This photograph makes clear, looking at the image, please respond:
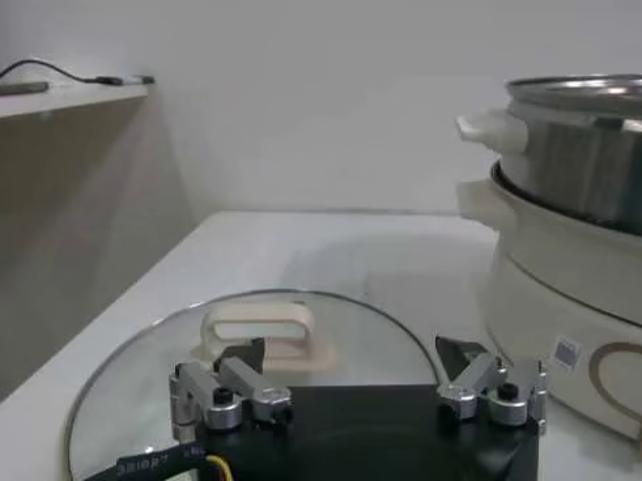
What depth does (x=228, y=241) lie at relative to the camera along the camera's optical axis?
620mm

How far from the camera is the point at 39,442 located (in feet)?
0.989

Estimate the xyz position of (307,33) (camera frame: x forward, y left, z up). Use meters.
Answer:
(0.622, 0.019, 0.299)

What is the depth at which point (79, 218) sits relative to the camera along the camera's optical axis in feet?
2.575

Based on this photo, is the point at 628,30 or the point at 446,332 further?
the point at 628,30

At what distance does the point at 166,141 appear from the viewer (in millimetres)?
713

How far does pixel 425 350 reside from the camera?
1.214 feet

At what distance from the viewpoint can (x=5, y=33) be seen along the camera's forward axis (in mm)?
686

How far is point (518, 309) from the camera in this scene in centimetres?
33.2

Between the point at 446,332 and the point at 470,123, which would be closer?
the point at 470,123

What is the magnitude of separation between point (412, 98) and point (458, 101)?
67mm

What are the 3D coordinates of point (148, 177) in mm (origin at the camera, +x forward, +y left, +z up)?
(739, 295, 108)

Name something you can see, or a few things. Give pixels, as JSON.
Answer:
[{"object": "lid handle", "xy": [255, 331]}]

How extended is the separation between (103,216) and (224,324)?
565 millimetres

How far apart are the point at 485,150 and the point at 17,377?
1074 mm

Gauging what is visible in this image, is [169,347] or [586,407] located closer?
[586,407]

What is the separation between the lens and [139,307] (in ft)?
1.516

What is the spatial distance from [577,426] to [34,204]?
2.875 feet
